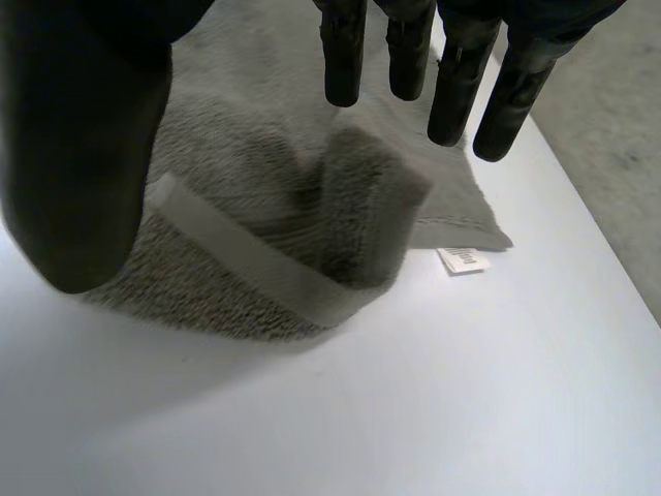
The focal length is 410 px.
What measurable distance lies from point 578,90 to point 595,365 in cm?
40.9

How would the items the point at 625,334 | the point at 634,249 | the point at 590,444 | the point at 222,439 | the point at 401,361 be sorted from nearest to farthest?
the point at 222,439 → the point at 401,361 → the point at 590,444 → the point at 625,334 → the point at 634,249

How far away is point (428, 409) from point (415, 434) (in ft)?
0.059

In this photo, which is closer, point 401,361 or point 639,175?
point 401,361

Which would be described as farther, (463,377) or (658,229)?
(658,229)

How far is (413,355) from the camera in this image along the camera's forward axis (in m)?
0.239

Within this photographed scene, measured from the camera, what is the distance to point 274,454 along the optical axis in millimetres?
169

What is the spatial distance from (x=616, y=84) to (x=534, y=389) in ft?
1.562

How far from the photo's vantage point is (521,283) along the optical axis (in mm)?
357

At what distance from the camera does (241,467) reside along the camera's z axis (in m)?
0.160

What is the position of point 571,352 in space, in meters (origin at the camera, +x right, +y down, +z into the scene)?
(0.212, 0.094, 0.350)

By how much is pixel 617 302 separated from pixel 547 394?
0.864 feet

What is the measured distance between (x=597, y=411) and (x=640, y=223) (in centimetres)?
34.0

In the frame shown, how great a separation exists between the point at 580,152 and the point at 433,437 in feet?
1.768

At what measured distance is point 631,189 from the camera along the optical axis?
1.795ft

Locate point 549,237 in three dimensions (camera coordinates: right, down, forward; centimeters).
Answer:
(24.9, -0.8, 45.2)

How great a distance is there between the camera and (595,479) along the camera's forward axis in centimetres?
28.2

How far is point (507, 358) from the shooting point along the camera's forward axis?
29.0 cm

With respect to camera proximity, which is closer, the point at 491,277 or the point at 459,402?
the point at 459,402

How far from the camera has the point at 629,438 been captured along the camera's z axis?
0.339m

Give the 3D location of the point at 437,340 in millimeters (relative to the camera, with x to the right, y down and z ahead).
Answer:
(70, 61, 257)

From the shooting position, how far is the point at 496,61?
0.643 metres

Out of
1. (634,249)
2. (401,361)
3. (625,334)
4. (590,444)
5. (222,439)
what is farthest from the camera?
(634,249)
